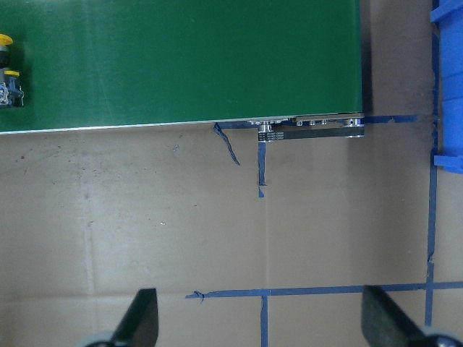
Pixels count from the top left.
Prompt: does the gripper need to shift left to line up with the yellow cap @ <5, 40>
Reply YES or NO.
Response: YES

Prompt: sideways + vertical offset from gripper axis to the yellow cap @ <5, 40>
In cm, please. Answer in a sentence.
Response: In the gripper's own frame, pointing the fingers straight at the yellow cap @ <5, 40> calls for a shift of 26.9 cm left and 18.3 cm up.

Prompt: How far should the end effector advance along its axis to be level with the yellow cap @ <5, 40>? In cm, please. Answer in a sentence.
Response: The forward offset of the yellow cap @ <5, 40> from the gripper's fingertips along the gripper's pointing direction is 23.6 cm.

